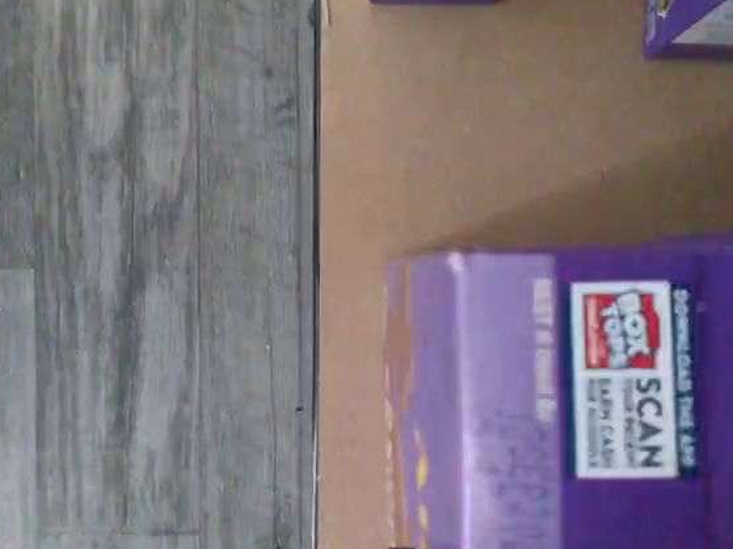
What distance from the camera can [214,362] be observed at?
375 millimetres

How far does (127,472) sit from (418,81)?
22.5 cm

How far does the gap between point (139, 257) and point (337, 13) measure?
150mm

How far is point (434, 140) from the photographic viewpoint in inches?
11.94

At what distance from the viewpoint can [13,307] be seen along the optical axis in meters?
0.375

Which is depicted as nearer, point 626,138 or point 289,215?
point 626,138

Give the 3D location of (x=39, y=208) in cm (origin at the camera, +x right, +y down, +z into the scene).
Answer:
(-15.2, -3.1, 37.4)

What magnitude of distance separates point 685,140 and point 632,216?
0.035 metres

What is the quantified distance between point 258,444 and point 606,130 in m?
0.210

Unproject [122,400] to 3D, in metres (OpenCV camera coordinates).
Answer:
(-0.115, 0.059, 0.375)

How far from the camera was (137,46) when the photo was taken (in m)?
0.373

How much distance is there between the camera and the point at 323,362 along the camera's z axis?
12.01 inches

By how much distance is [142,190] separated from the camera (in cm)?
37.4

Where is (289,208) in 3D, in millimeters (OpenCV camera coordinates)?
(-37, -31, 374)

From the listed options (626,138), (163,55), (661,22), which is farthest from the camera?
(163,55)

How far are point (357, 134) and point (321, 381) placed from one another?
9.6 centimetres

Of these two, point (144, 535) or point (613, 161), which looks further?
point (144, 535)

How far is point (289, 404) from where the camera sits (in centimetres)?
37.5

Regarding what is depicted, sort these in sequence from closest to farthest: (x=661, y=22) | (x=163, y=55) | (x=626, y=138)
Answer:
(x=661, y=22) → (x=626, y=138) → (x=163, y=55)

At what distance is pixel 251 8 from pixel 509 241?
0.170 m

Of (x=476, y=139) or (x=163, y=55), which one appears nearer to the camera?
(x=476, y=139)

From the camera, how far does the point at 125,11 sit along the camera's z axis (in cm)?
37.2

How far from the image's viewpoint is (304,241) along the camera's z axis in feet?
1.227
